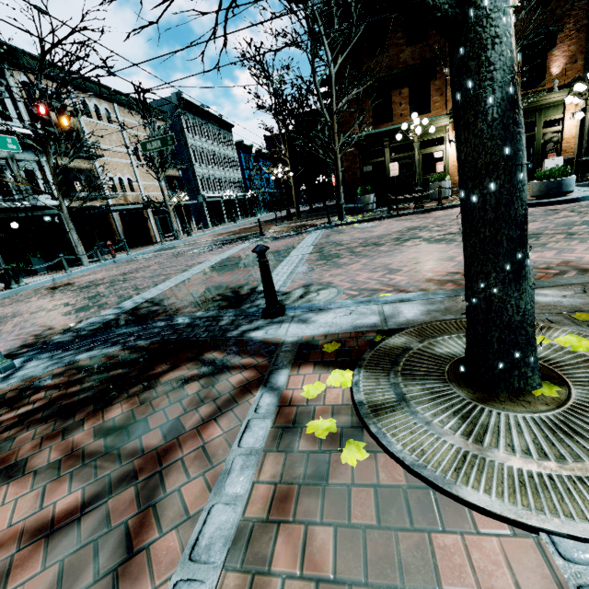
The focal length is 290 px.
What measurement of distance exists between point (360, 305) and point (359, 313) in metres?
0.22

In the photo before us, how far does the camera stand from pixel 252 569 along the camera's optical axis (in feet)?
3.78

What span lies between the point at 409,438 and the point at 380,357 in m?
0.82

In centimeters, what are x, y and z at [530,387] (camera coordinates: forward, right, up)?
(170, 136, -54)

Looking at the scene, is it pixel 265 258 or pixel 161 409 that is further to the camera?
pixel 265 258

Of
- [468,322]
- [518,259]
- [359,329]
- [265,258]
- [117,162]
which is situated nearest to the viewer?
[518,259]

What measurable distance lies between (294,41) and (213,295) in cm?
1232

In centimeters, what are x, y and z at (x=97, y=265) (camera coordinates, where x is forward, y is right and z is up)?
(1451, -972, 143)

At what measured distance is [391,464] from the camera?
4.77 feet

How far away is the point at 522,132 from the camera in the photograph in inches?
60.7

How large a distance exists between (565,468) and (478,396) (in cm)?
51

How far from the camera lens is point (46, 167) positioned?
17062mm

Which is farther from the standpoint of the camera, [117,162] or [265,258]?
[117,162]

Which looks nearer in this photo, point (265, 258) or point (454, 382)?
point (454, 382)

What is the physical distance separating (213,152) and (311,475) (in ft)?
137

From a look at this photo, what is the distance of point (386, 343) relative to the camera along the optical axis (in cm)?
250

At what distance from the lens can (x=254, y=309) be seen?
394 centimetres

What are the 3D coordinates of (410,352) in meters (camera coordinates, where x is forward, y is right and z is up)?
(2.30, 0.91, -0.46)

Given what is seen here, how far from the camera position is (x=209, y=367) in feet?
8.90

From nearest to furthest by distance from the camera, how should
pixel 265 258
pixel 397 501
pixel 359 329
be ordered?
pixel 397 501 < pixel 359 329 < pixel 265 258

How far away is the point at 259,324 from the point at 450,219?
8393mm

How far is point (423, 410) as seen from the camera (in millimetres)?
1707

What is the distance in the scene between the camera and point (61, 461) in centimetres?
188
